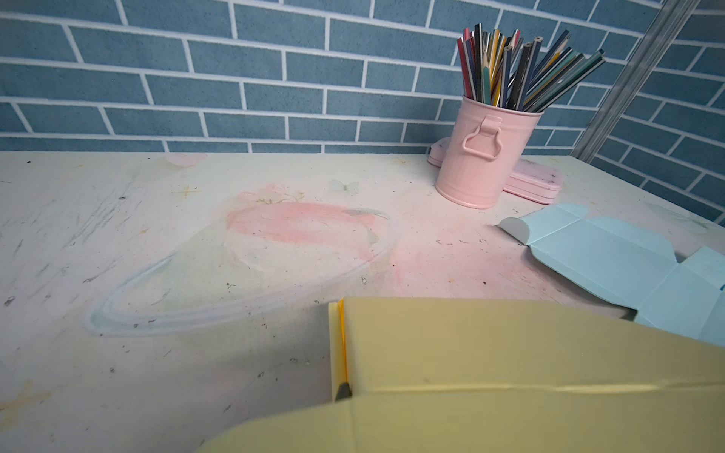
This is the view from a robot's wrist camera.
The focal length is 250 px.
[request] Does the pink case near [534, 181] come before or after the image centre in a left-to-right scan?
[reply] after
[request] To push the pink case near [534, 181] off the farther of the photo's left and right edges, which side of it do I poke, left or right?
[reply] right
